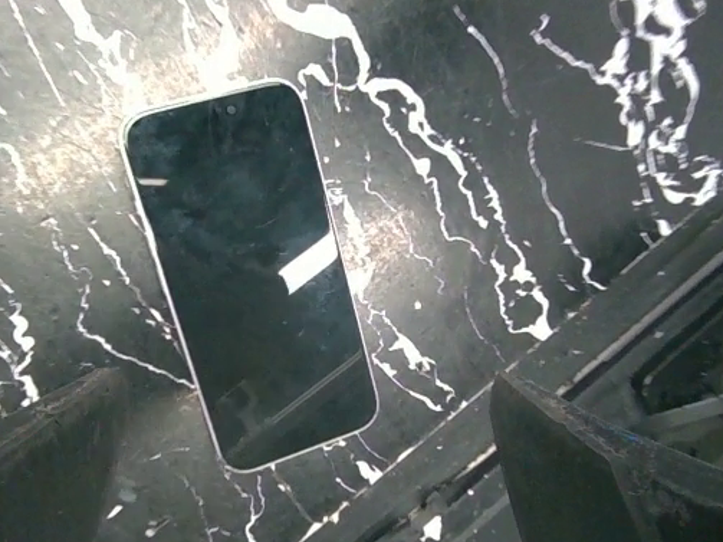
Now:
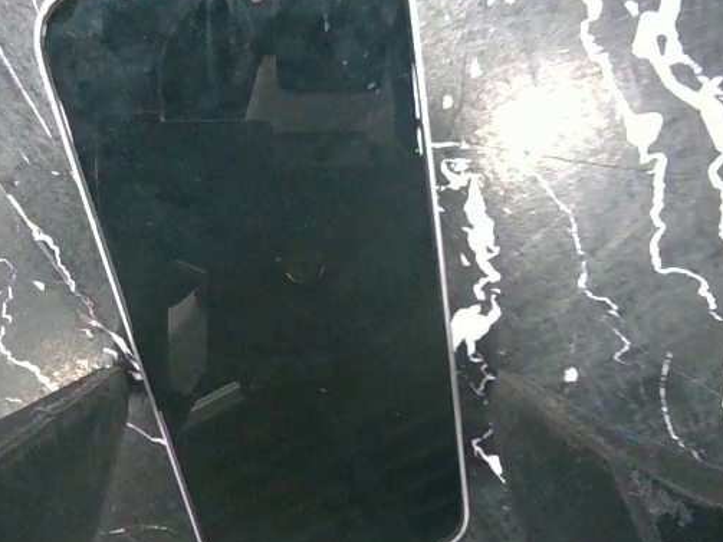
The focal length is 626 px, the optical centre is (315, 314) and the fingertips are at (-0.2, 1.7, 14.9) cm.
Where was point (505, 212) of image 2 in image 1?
[363, 213]
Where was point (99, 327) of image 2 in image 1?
[144, 305]
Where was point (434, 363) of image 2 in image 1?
[350, 316]
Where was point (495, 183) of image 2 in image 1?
[355, 198]
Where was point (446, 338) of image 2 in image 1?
[350, 295]
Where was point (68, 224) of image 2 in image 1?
[124, 241]
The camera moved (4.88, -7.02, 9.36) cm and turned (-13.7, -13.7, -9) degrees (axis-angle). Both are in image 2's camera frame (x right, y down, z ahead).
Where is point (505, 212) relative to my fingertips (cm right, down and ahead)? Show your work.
Same point in image 1: (363, 213)
Lens distortion: small
With the camera's turn undone = (363, 213) rotated by (13.7, 13.7, 9) degrees = (559, 63)
Shift in y = 63 − 212 = -149 px
Pixels from centre = 63 − 314 = -251 px
Depth = (focal length × move down − pixels from centre × move ahead) / shift = (626 × (-7.02) − (-251) × 9.36) / (-149) = (-4394.52 − (-2349.36)) / (-149) = -2045.16 / (-149) = 13.7 cm
Right of the camera = (x − centre x) × depth / focal length = (505 − 315) × 13.7 / 626 = 4.2 cm
Down from the camera = (y − centre y) × depth / focal length = (212 − 314) × 13.7 / 626 = -2.2 cm
Offset = (right, down, depth) − fingertips = (4.2, -2.2, 13.7) − (-0.2, 1.7, 14.9) = (4.4, -3.9, -1.2) cm
Between the fingers? no
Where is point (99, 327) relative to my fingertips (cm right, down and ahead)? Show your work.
Same point in image 1: (144, 305)
Lens distortion: small
With the camera's turn undone = (144, 305) rotated by (13.7, 13.7, 9) degrees = (310, 139)
Shift in x = 310 − 99 = 211 px
Pixels from centre = 310 − 315 = -5 px
Depth = (focal length × move right − pixels from centre × move ahead) / shift = (626 × 4.88 − (-5) × 9.36) / 211 = (3054.88 − (-46.8)) / 211 = 3101.68 / 211 = 14.7 cm
Right of the camera = (x − centre x) × depth / focal length = (99 − 315) × 14.7 / 626 = -5.1 cm
Down from the camera = (y − centre y) × depth / focal length = (327 − 314) × 14.7 / 626 = 0.3 cm
Offset = (right, down, depth) − fingertips = (-5.1, 0.3, 14.7) − (-0.2, 1.7, 14.9) = (-4.9, -1.4, -0.2) cm
Between the fingers? maybe
